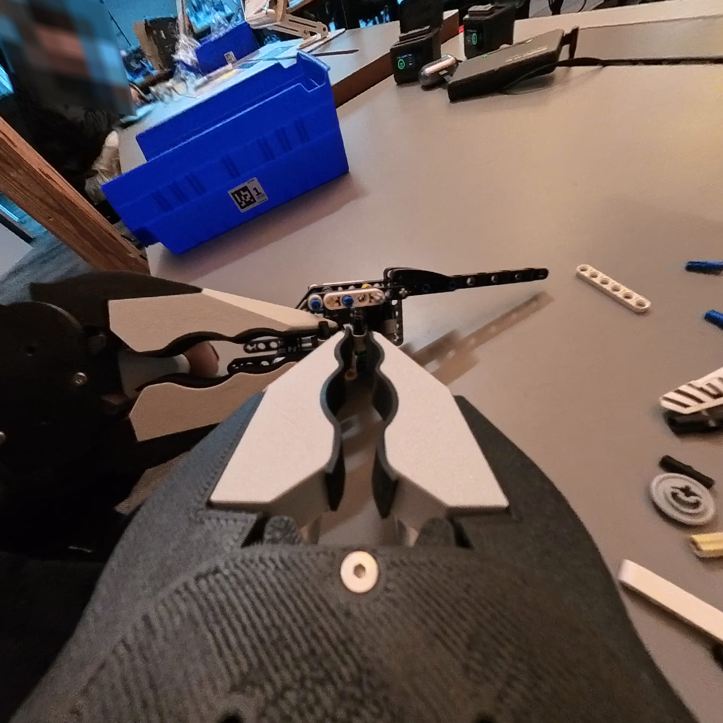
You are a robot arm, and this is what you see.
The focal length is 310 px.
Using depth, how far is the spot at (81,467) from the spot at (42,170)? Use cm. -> 177.5 centimetres
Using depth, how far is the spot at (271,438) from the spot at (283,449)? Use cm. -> 0.5 centimetres
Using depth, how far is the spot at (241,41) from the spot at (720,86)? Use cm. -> 180.6 centimetres
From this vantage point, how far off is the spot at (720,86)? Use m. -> 0.268 metres
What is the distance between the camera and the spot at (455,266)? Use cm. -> 24.4 centimetres
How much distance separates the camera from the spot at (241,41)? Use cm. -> 135.1 centimetres
